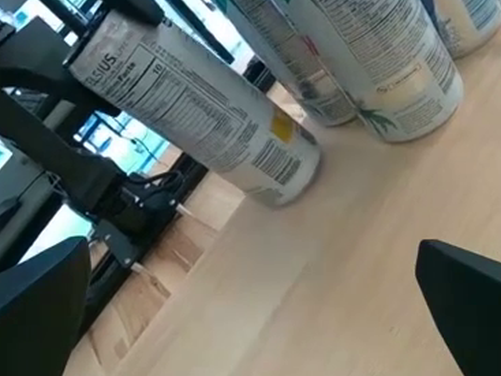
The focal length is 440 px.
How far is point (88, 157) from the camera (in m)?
0.591
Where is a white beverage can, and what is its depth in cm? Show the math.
Location: (193, 89)
Edge pixels: (174, 144), (227, 65)
Size in the image = sqrt((227 - 174)^2 + (144 - 65)^2) = 95 px
Actual size ≈ 5.1 cm
Distance = focal length * actual size / size in the image = 440 * 5.1 / 95 = 23.6 cm
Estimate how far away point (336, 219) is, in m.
0.257
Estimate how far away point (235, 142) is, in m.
0.247
